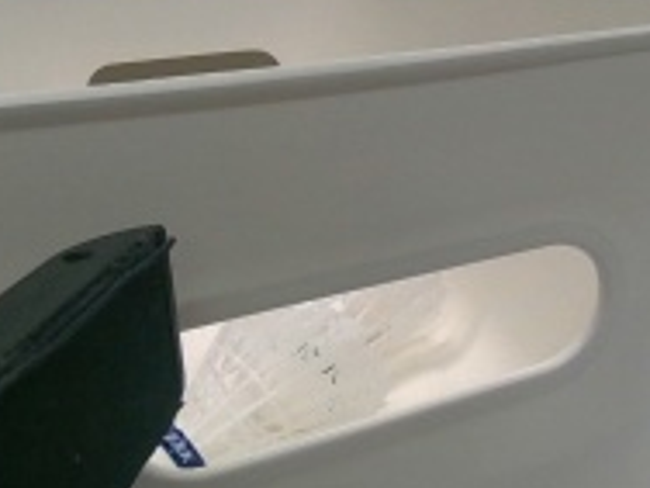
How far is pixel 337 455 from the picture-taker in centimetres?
13.6

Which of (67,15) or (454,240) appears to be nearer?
(454,240)

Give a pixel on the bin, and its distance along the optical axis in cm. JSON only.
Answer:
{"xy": [247, 223], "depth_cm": 11.5}

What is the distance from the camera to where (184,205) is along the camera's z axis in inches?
4.39

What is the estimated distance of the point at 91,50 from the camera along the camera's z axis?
335mm

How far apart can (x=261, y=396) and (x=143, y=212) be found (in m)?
0.176

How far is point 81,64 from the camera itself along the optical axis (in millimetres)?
336

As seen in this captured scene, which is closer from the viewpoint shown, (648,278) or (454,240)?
(454,240)

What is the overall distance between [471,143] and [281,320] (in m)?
0.207

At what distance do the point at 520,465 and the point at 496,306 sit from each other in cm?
13.7

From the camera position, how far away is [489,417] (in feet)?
0.477

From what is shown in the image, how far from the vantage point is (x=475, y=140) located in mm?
121

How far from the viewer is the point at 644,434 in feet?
0.544

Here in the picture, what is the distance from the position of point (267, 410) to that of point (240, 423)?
0.033 ft

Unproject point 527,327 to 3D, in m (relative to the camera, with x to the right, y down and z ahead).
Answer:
(0.072, 0.030, 0.262)

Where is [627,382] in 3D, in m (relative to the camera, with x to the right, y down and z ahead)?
(0.066, 0.030, 0.156)

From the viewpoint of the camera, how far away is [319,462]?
13.6cm

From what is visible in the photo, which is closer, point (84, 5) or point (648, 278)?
point (648, 278)
